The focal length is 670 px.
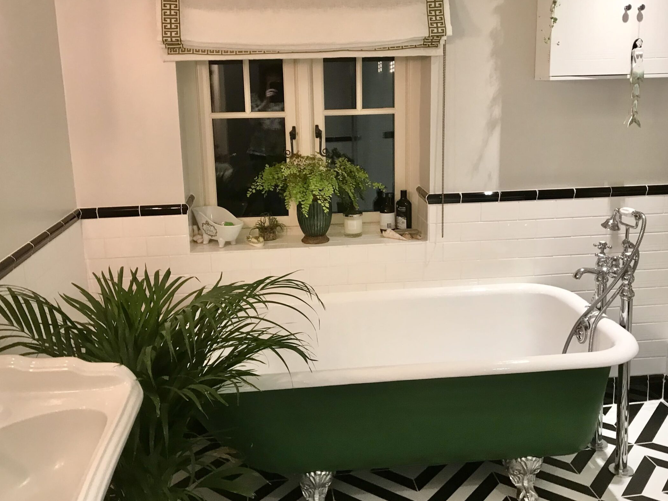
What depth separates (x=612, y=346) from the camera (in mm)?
2606

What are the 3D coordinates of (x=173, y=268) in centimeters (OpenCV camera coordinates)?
(-75, 8, 312)

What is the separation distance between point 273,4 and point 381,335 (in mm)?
1557

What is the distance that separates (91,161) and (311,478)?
1658 millimetres

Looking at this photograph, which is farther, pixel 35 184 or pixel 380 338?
pixel 380 338

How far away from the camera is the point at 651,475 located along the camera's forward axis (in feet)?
9.29

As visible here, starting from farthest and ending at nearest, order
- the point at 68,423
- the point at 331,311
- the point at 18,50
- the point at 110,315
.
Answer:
the point at 331,311 > the point at 18,50 > the point at 110,315 > the point at 68,423

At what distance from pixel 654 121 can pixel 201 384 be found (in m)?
2.52

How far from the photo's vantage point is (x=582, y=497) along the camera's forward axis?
2697 mm

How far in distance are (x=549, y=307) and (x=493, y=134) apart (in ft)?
2.78

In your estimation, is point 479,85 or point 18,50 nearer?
point 18,50

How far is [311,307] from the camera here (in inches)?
117

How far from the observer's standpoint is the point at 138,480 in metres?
1.99

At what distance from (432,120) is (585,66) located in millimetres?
694

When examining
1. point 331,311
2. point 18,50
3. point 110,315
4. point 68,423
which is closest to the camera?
point 68,423

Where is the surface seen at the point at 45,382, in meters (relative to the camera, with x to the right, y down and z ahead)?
(-0.68, 0.31, 1.60)

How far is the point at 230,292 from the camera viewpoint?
212cm

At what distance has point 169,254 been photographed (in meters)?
3.10

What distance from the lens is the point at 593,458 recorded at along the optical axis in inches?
116

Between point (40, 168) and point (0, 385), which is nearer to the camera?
point (0, 385)

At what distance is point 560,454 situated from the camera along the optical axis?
8.60 feet

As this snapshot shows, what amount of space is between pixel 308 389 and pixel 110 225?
1.29 m

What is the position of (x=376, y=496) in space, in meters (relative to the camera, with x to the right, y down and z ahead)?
(0.17, 0.99, 2.73)
